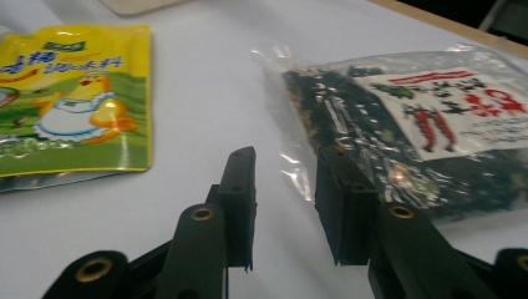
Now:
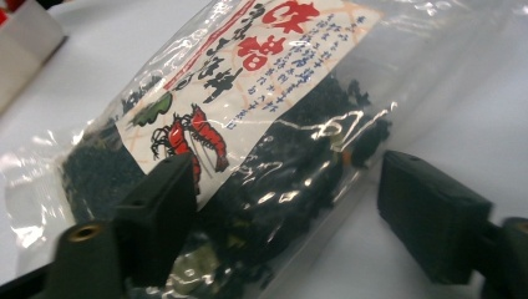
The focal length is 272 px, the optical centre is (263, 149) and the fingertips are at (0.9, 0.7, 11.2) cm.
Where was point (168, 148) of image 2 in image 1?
[416, 120]
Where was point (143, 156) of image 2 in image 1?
[395, 112]
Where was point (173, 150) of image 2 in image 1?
[419, 122]
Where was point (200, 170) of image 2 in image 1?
[435, 142]
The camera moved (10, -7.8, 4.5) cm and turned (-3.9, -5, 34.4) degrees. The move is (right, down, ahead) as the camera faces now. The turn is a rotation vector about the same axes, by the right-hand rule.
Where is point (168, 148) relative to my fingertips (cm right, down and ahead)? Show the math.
Same point in image 1: (416, 120)
Lens distortion: small
Corrected for the turn = (416, 120) rotated by (3.9, 5, -34.4) degrees = (398, 5)
Disparity in x = 398 − 168 = 230 px
Pixels from centre = 398 − 263 = 135 px
Depth = (focal length × move right − pixels from centre × move ahead) / disparity = (272 × 10 − 135 × 4.5) / 230 = (2720 − 607.5) / 230 = 2112.5 / 230 = 9.2 cm
Right of the camera = (x − centre x) × depth / focal length = (168 − 263) × 9.2 / 272 = -3.2 cm
Down from the camera = (y − centre y) × depth / focal length = (148 − 149) × 9.2 / 272 = 0.0 cm
Offset = (right, down, depth) − fingertips = (-3.2, 0.0, 9.2) − (0.9, 0.7, 11.2) = (-4.1, -0.7, -2.0) cm
Would the fingertips close on that exact spot? maybe
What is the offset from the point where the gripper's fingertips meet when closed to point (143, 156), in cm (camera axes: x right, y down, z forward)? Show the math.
Same point in image 1: (395, 112)
Lens distortion: small
Corrected for the turn = (395, 112) rotated by (3.9, 5, -34.4) degrees = (374, 12)
Disparity in x = 374 − 143 = 231 px
Pixels from centre = 374 − 263 = 111 px
Depth = (focal length × move right − pixels from centre × move ahead) / disparity = (272 × 10 − 111 × 4.5) / 231 = (2720 − 499.5) / 231 = 2220.5 / 231 = 9.6 cm
Right of the camera = (x − centre x) × depth / focal length = (143 − 263) × 9.6 / 272 = -4.2 cm
Down from the camera = (y − centre y) × depth / focal length = (156 − 149) × 9.6 / 272 = 0.2 cm
Offset = (right, down, depth) − fingertips = (-4.2, 0.2, 9.6) − (0.9, 0.7, 11.2) = (-5.1, -0.5, -1.6) cm
Would the fingertips close on that exact spot? no
